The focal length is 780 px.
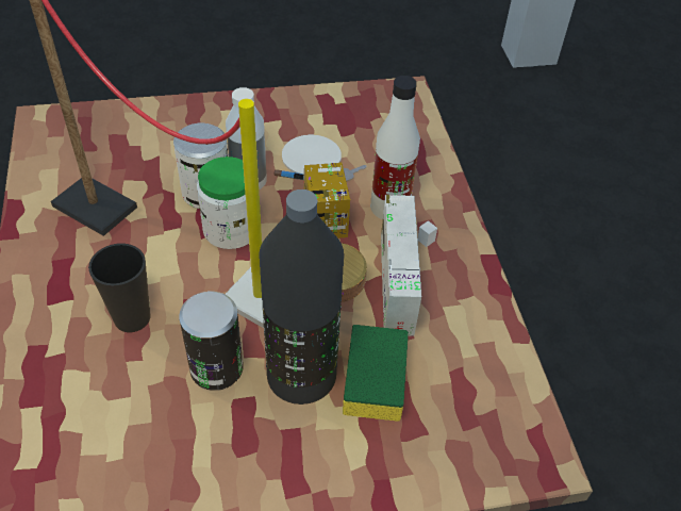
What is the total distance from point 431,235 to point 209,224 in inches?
12.44

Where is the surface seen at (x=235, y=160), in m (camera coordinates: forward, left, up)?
(1.071, 0.144, 0.131)

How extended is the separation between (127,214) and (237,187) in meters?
0.208

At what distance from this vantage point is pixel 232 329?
0.890m

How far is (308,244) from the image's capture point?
0.765 meters

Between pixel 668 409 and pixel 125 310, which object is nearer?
pixel 125 310

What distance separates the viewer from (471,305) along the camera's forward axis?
1066 mm

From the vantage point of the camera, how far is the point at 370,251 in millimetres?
1123

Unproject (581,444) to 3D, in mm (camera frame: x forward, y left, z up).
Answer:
(1709, -532, -417)

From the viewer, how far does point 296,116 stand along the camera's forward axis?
1.313 metres

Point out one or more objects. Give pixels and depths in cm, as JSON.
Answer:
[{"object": "bottle", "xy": [301, 301], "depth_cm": 79.9}, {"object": "box", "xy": [400, 264], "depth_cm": 99.6}, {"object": "can", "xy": [212, 340], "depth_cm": 87.8}]

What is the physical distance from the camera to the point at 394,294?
0.964 m

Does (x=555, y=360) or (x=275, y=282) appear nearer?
(x=275, y=282)

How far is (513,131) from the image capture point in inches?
94.37

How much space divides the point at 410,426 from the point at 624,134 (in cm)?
176.9

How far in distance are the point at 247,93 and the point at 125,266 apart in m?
0.295

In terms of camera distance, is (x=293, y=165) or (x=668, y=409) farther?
(x=668, y=409)

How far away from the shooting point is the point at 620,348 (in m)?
1.880
